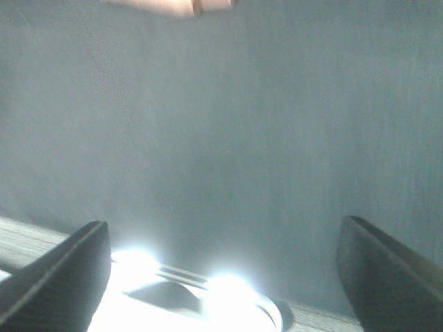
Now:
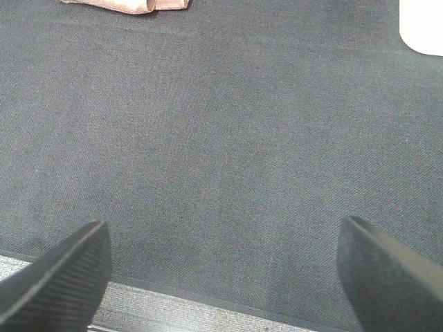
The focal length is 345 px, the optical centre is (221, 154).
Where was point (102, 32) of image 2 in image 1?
[151, 33]
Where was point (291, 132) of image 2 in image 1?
[336, 132]
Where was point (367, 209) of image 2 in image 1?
[409, 209]
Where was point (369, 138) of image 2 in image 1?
[416, 138]
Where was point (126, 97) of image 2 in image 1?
[178, 99]
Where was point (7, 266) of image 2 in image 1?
hidden
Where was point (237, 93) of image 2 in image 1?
[282, 92]
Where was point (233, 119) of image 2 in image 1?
[279, 119]
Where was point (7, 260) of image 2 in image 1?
hidden
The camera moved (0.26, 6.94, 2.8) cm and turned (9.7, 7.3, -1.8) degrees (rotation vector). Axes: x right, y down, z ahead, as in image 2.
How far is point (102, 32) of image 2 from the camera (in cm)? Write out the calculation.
Match in image 1: (151, 33)
Lens distortion: small
With the camera's turn undone = (151, 33) rotated by (-9.7, -7.3, 1.8) degrees = (111, 90)
Disparity in y = 90 − 32 = 58 px
Pixels from centre = 90 − 154 = -64 px
Depth = (focal length × move down − pixels from centre × move ahead) ÷ disparity = (345 × 6.94 − (-64) × 2.8) ÷ 58 = (2394.3 − (-179.2)) ÷ 58 = 2573.5 ÷ 58 = 44.4 cm
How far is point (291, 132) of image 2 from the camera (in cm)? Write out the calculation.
Match in image 1: (336, 132)
Lens distortion: small
With the camera's turn undone = (336, 132) rotated by (-9.7, -7.3, 1.8) degrees = (289, 193)
Disparity in y = 193 − 132 = 61 px
Pixels from centre = 193 − 154 = 39 px
Depth = (focal length × move down − pixels from centre × move ahead) ÷ disparity = (345 × 6.94 − 39 × 2.8) ÷ 61 = (2394.3 − 109.2) ÷ 61 = 2285.1 ÷ 61 = 37.5 cm
